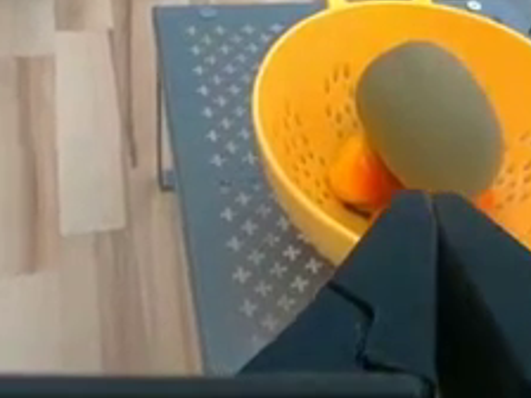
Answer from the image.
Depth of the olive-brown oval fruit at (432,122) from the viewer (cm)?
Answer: 31.2
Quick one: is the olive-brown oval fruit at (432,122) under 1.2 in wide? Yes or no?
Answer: no
